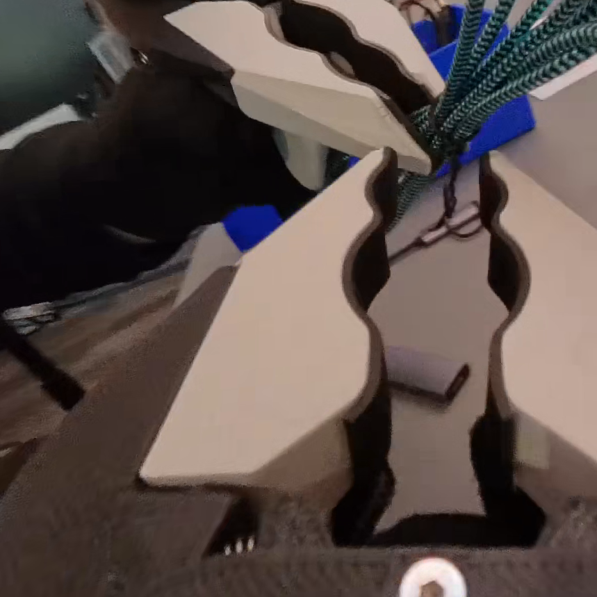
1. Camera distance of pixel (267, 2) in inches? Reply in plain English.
The camera is 8.3 in from pixel (267, 2).
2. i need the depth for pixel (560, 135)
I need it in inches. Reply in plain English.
Its depth is about 16.1 in.
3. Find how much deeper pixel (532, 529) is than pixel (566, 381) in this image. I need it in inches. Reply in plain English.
by 5.0 in
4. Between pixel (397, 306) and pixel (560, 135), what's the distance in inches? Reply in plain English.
It's about 8.2 in.
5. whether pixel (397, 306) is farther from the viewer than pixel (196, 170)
yes
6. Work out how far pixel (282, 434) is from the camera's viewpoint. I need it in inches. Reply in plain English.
Estimated at 2.9 in.
